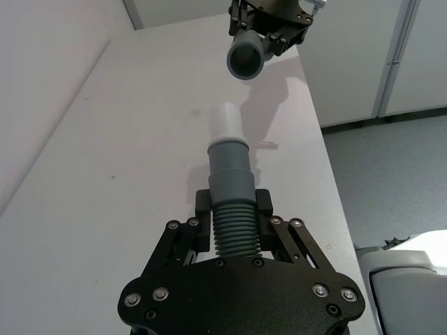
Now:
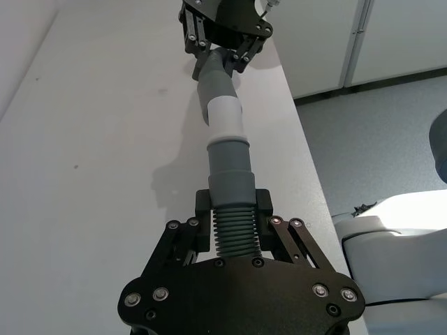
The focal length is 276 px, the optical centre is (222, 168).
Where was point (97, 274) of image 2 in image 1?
[123, 276]
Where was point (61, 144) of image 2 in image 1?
[102, 156]
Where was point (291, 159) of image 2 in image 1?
[314, 182]
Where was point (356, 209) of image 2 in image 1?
[387, 242]
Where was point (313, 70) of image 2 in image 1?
[346, 99]
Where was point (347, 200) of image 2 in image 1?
[378, 233]
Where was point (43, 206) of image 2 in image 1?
[81, 210]
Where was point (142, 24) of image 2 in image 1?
[182, 52]
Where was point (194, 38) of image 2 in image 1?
moved
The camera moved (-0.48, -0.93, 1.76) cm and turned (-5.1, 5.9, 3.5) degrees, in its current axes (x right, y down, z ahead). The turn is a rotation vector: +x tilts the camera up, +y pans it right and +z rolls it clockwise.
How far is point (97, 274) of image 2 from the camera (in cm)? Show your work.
In image 1: (123, 276)
Lens distortion: small
Without the rotation = (123, 276) rotated by (5.1, -5.9, -3.5) degrees = (100, 259)
Parallax in y = 259 - 274 = -15 px
Pixels from centre = 259 - 168 = 91 px
Depth = (focal length * move down - pixels from centre * move ahead) / parallax = (276 * (-0.93) - 91 * 1.76) / (-15) = (-256.68 - 160.16) / (-15) = -416.84 / (-15) = 27.8 cm
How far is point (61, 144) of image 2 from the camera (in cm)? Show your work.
In image 1: (102, 156)
Lens distortion: small
Without the rotation = (102, 156) rotated by (5.1, -5.9, -3.5) degrees = (64, 139)
Parallax in y = 139 - 144 = -5 px, too small to triangulate
Estimated depth ≈ 39.7 cm
